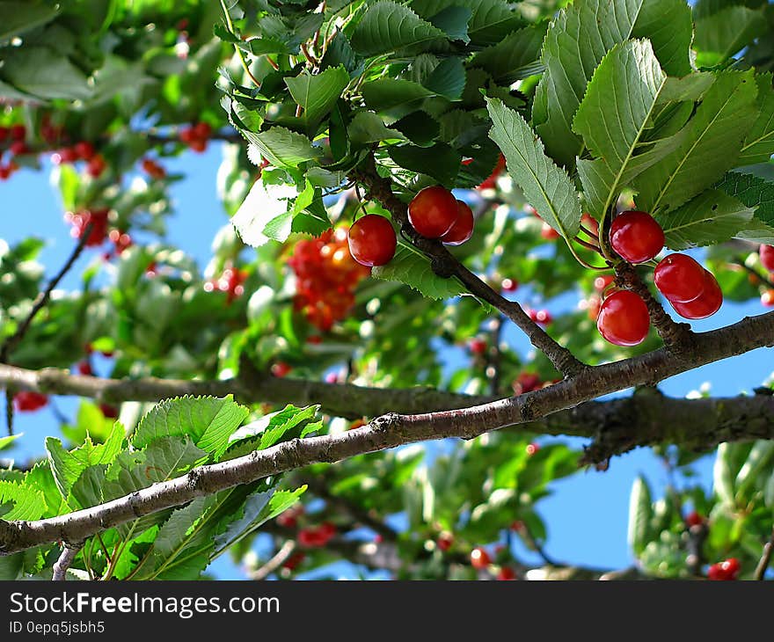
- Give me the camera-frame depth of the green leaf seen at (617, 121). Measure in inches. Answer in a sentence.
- Seen from the camera, the green leaf seen at (617, 121) lies at a depth of 18.8 inches.
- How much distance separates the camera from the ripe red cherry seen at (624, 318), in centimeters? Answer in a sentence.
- From the viewpoint of this photo, the ripe red cherry seen at (624, 318) is 50.5 centimeters away.
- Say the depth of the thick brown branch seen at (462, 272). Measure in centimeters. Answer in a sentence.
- The thick brown branch seen at (462, 272) is at a depth of 54.6 centimeters.
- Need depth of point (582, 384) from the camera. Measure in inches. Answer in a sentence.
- Point (582, 384) has a depth from the camera of 19.2 inches.
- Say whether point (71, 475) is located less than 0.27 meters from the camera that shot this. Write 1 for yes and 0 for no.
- 0
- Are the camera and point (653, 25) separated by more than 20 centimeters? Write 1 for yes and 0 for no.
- 1
